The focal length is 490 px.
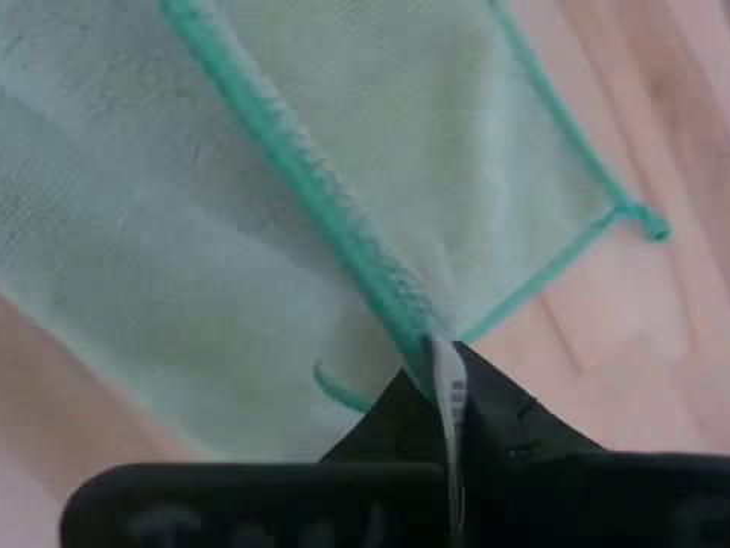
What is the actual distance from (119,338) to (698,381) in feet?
0.793

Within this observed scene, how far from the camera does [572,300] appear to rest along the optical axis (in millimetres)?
198

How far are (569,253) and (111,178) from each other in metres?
0.166

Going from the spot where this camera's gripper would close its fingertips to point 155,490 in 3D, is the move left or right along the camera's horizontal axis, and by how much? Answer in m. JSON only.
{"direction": "left", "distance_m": 0.030}

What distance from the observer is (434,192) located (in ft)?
0.585

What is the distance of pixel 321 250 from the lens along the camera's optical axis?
0.171 metres

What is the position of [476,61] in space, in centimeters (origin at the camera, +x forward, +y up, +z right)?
(17.2, 7.4, 3.9)

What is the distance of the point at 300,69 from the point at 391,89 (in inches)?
1.23

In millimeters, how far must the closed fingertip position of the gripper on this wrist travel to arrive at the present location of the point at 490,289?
89

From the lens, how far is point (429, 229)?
0.180 meters

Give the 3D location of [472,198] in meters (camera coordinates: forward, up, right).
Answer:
(0.181, 0.028, 0.040)

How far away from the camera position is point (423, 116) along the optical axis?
173 mm

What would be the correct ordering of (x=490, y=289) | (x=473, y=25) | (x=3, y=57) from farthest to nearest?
(x=490, y=289), (x=473, y=25), (x=3, y=57)

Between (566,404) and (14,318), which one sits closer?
(14,318)

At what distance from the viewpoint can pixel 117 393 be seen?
16.8 cm

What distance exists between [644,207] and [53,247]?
0.216m

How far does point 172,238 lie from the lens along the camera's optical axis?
0.527 feet

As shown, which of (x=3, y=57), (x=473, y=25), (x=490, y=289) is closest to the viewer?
(x=3, y=57)

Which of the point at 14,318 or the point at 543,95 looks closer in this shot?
the point at 14,318

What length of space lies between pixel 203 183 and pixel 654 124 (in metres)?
0.174

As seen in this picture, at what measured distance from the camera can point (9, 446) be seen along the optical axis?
6.47 inches

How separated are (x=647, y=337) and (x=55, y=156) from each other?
9.11 inches

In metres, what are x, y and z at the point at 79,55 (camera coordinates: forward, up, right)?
(0.147, 0.064, -0.083)

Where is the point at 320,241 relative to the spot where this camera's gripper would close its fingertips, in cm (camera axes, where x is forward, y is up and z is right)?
(6.1, 3.0, -3.0)

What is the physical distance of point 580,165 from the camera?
0.189 m

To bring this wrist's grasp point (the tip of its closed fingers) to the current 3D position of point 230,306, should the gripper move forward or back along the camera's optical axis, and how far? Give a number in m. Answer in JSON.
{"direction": "forward", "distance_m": 0.060}

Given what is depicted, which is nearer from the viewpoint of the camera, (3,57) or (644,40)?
(3,57)
